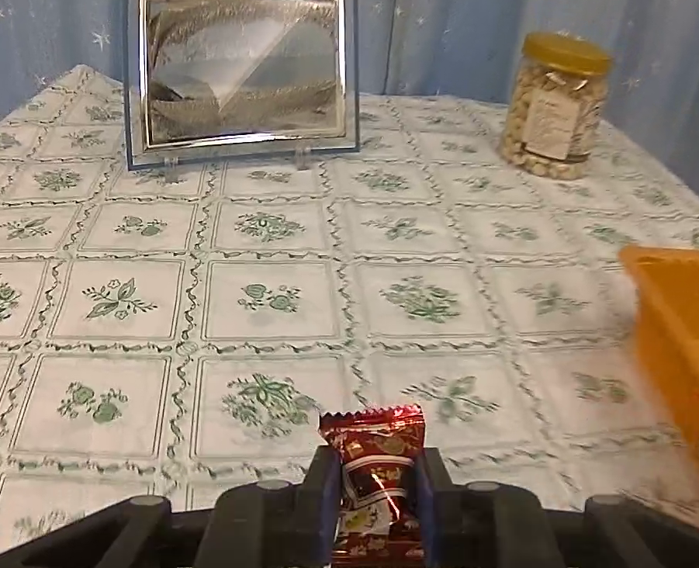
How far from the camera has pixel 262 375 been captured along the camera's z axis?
0.322 m

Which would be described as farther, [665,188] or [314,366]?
[665,188]

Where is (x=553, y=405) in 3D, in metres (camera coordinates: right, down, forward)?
(0.119, 0.070, 0.319)

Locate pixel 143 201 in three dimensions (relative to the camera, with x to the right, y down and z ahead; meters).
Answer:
(-0.170, -0.069, 0.456)

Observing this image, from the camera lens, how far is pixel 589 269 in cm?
43.6

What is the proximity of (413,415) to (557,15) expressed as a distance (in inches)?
30.28

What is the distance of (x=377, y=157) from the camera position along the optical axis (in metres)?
0.565

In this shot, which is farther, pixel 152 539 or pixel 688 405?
pixel 688 405

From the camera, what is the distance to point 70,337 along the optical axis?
1.072 ft

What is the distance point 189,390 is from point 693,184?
97.8 cm

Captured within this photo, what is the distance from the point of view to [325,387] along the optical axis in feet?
1.044

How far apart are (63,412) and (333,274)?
200 mm

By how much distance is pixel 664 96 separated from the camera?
0.875 meters

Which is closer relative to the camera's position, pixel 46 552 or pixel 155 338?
pixel 46 552

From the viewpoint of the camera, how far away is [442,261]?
42.2 centimetres

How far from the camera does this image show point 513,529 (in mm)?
83

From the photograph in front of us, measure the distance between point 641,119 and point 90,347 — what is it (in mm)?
946
